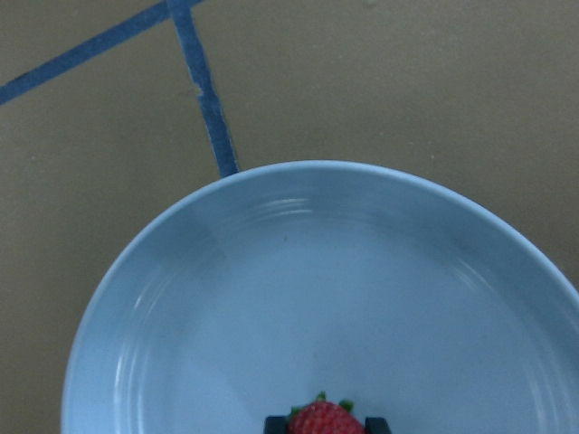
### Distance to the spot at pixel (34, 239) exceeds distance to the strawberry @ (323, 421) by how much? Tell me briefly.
Approximately 6.7 cm.

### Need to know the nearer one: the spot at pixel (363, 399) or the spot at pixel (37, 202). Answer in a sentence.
The spot at pixel (363, 399) is closest.

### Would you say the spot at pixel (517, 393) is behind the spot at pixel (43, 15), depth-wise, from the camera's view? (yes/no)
No.

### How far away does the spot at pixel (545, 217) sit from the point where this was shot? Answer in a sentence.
It's 15.1 cm away.

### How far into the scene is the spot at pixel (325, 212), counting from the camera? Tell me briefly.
Roughly 16.4 cm.

